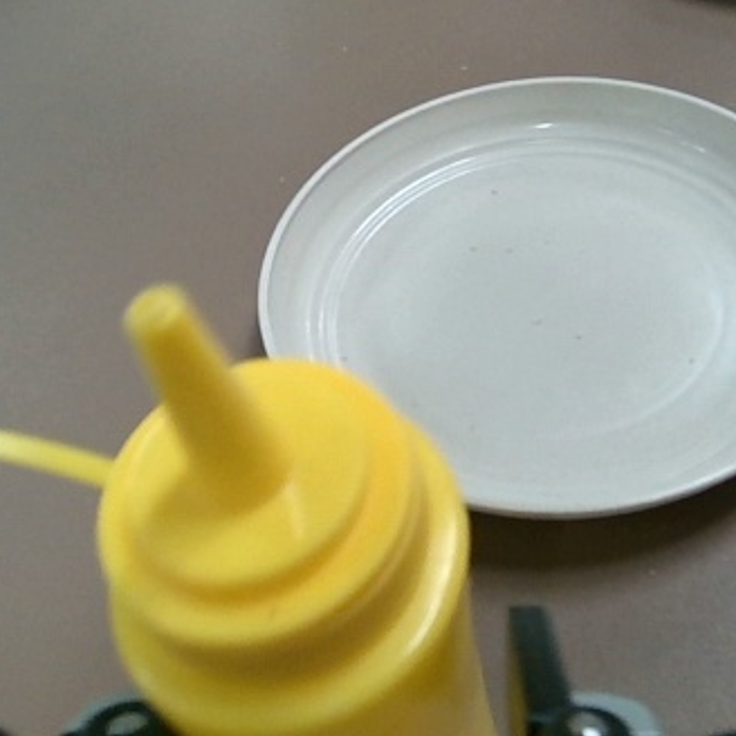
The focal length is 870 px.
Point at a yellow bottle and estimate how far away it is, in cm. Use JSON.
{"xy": [286, 521], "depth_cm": 10.0}
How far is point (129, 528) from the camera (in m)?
0.10
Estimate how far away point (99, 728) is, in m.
0.12
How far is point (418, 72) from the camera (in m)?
0.41
